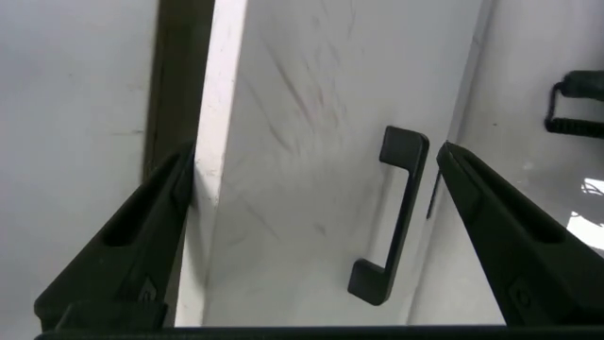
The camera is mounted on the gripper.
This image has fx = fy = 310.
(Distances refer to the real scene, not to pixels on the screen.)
<question>What's the distance between the spot at pixel x=564, y=139 and the spot at pixel x=487, y=297? Reply in plain English.</question>
<answer>Straight line: 25.8 cm.</answer>
<question>Does the spot at pixel x=487, y=297 lie beyond 94 cm of the camera?</question>
<answer>no</answer>
<question>Where along the depth axis is the spot at pixel x=591, y=184, counting from the camera? Reply in plain English.</question>
<answer>It's roughly 39.6 cm from the lens.</answer>
<question>what is distance of the spot at pixel x=524, y=143 to the camera
Reply in plain English.</question>
<answer>Maybe 43.8 cm.</answer>
<question>Give the depth of the spot at pixel x=589, y=59 relative to the camera. Reply in plain English.</question>
<answer>The spot at pixel x=589, y=59 sits about 39.7 cm away.</answer>
<question>What's the camera's distance to the spot at pixel x=555, y=178? Reply in plain English.</question>
<answer>It's about 41.8 cm away.</answer>
<question>Depth to the spot at pixel x=564, y=139, please. Reply in plain English.</question>
<answer>Maybe 41.1 cm.</answer>
<question>How far is the spot at pixel x=555, y=178 located from the spot at pixel x=589, y=59? Reply in plain English.</question>
<answer>I get 15.8 cm.</answer>
